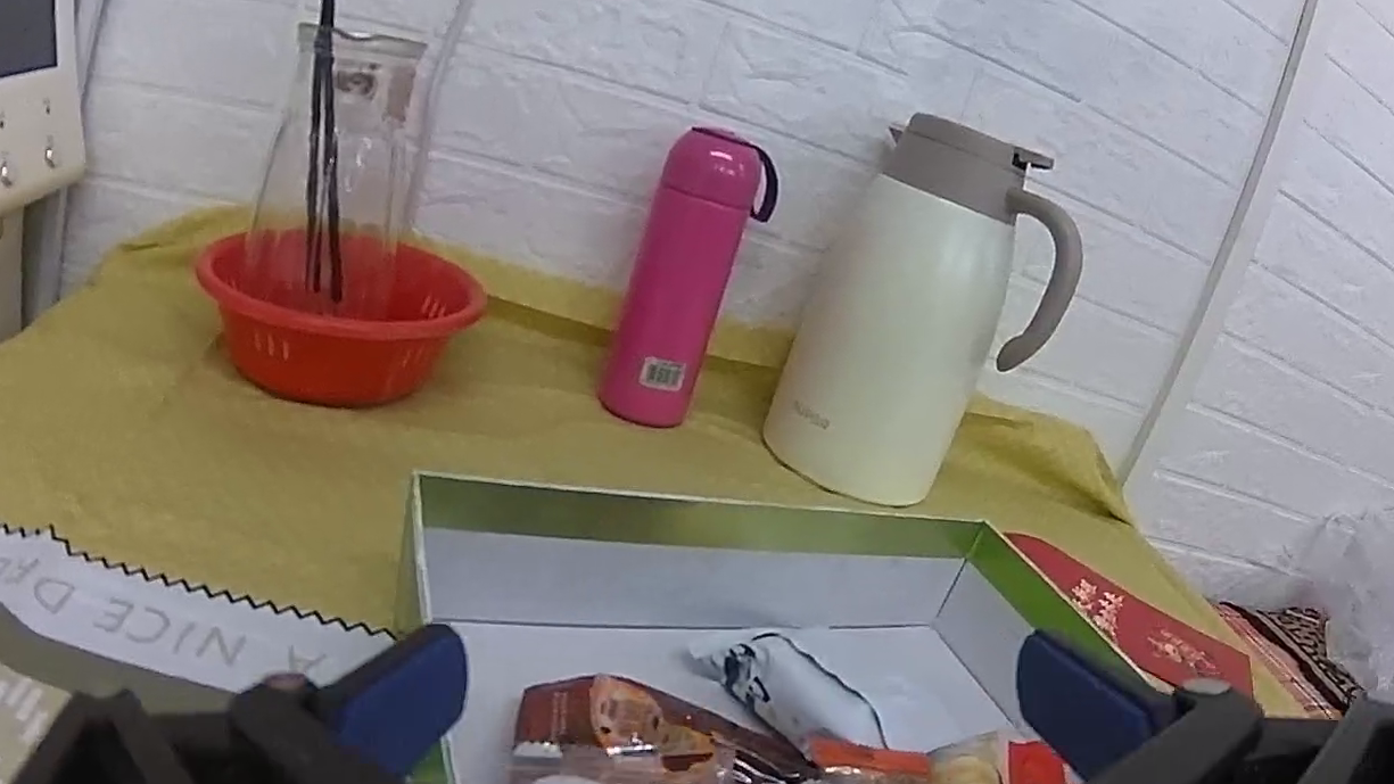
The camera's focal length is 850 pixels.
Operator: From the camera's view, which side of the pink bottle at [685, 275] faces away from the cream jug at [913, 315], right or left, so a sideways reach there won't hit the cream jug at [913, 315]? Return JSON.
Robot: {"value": "left"}
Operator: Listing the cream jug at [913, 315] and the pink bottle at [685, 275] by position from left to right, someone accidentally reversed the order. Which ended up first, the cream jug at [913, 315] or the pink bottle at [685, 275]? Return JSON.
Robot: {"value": "the cream jug"}
